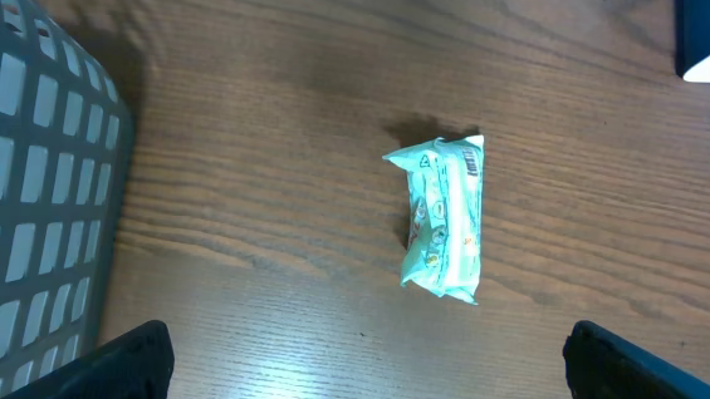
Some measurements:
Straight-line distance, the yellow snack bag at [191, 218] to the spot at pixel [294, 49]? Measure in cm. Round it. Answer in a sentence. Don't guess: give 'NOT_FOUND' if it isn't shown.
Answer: NOT_FOUND
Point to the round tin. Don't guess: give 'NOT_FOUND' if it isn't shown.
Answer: NOT_FOUND
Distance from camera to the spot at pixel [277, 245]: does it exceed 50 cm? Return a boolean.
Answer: false
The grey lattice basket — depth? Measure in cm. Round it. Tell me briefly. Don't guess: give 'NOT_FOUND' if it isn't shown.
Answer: Maybe 19 cm.
